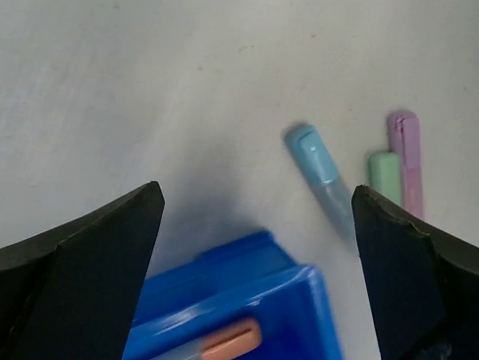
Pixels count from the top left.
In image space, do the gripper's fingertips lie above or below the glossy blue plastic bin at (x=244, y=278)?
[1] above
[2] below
[1] above

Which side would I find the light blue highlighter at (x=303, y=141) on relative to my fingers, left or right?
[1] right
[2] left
[1] right

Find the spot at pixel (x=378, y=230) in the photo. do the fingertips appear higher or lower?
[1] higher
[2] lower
[1] higher

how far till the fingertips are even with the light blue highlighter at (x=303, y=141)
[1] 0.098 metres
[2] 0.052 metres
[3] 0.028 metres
[1] 0.098 metres

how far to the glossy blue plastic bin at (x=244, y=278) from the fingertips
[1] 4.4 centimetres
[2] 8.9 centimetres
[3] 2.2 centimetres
[2] 8.9 centimetres

